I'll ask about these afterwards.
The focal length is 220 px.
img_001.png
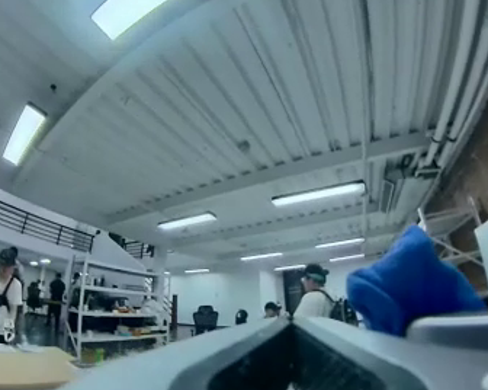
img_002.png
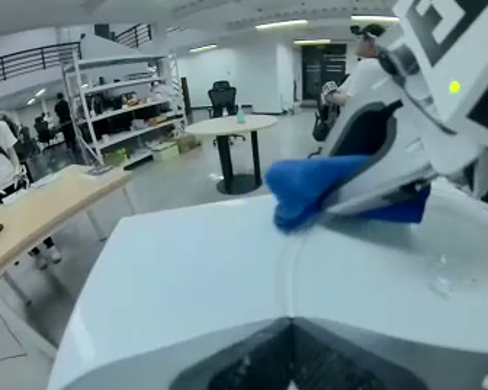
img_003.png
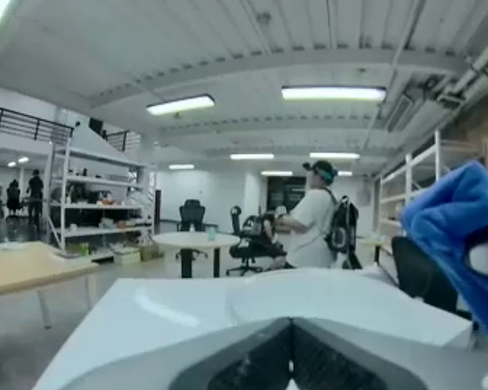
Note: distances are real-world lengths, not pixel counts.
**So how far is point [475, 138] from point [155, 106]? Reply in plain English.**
Straight line: 4.19 metres.

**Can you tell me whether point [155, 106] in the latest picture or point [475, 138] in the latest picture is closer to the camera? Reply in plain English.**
Point [475, 138] in the latest picture, it seems.

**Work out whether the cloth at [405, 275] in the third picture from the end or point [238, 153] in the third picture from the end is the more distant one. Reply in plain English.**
Point [238, 153] in the third picture from the end is further.

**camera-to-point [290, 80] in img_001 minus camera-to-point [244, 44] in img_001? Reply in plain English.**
It's 0.25 metres deeper.

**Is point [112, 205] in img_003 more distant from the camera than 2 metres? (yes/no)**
yes

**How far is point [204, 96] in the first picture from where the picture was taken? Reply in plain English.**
Looks like 1.80 metres.

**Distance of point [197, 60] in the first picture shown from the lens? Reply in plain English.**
1.49 metres or so.

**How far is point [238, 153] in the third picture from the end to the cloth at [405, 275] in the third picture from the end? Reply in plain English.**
Straight line: 2.47 metres.

